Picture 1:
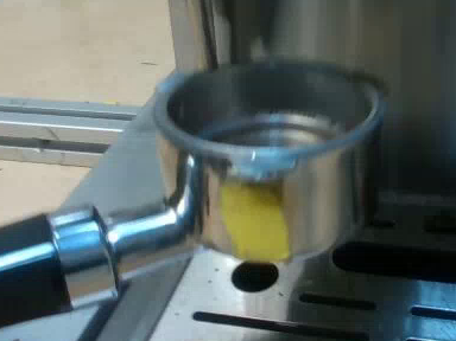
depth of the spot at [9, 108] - 49.4cm
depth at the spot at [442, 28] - 27.3cm
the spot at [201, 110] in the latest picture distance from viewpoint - 22.5cm
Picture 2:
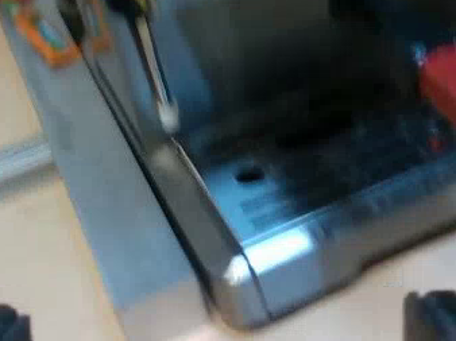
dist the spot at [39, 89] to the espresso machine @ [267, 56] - 19.7cm
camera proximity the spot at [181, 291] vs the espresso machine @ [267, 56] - the spot at [181, 291]
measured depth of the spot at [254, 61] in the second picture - 54.2cm
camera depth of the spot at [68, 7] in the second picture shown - 71.7cm
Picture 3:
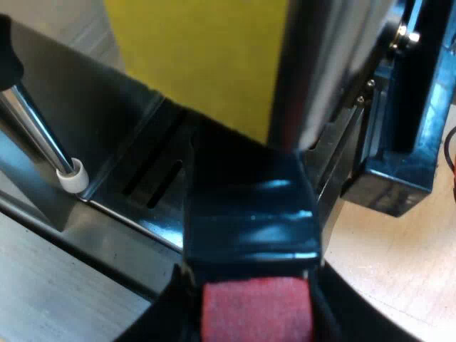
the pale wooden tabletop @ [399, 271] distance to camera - 28.6cm
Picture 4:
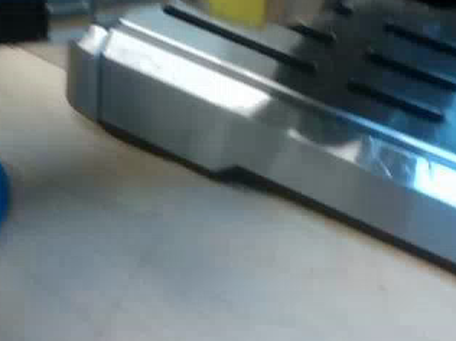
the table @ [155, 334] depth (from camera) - 33.5cm
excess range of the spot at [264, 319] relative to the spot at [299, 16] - 11.2cm
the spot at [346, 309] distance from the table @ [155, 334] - 7.4cm
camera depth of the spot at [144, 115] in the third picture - 26.8cm
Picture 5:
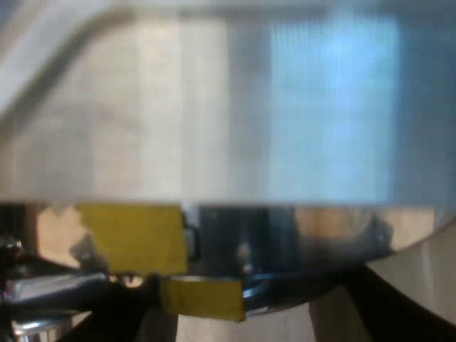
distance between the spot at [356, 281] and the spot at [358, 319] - 1.0cm
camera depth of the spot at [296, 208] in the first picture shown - 18.6cm
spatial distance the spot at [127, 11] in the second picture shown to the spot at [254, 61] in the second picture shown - 10.9cm
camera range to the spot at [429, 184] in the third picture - 11.1cm
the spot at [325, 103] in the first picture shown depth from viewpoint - 23.1cm
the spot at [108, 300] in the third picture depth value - 22.4cm
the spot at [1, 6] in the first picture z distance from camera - 72.8cm
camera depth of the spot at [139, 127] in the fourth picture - 36.3cm
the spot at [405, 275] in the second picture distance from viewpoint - 50.4cm
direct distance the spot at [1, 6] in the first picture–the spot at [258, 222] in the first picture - 60.6cm
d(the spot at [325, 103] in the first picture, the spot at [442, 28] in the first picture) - 7.3cm
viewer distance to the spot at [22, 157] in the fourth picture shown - 37.9cm
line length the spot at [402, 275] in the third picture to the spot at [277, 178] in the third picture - 23.0cm
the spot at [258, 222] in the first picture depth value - 18.8cm
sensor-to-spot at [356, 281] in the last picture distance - 8.3cm
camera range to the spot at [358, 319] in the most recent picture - 7.5cm
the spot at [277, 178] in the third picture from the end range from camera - 8.8cm
